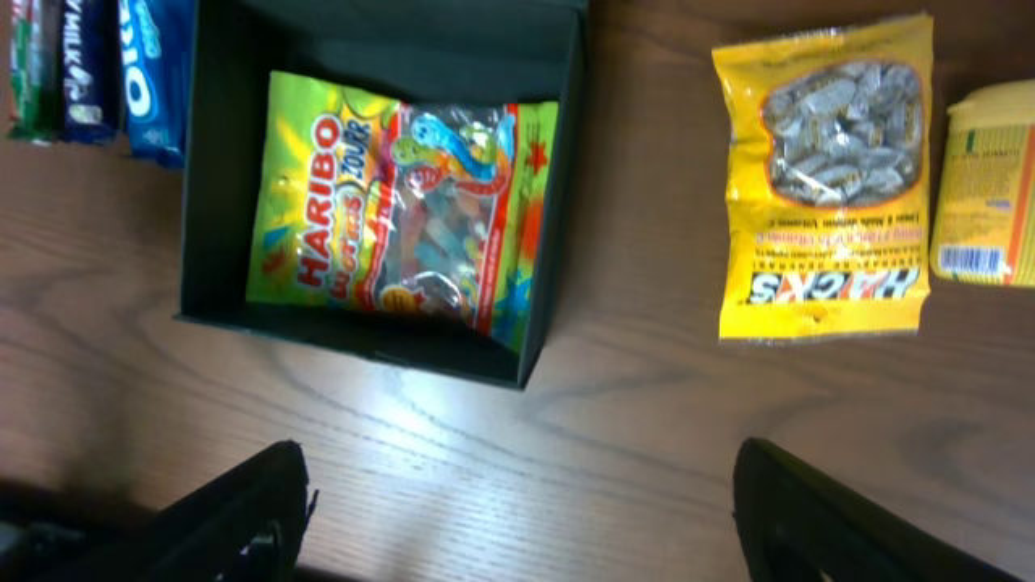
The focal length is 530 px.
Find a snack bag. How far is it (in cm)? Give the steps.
Location: (825, 88)
Endpoints: (822, 32), (830, 336)
Size in pixels = √((830 − 822)² + (336 − 32)²) = 304 px
Actual size ≈ 16.2 cm
Distance from the camera = focal length × actual size ÷ size in pixels = 530 × 16.2 ÷ 304 = 28.2 cm
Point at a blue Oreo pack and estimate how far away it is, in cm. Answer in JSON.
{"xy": [146, 70], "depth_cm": 31.4}
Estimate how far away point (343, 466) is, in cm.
37.3
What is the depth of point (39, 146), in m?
0.38
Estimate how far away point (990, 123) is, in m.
0.24
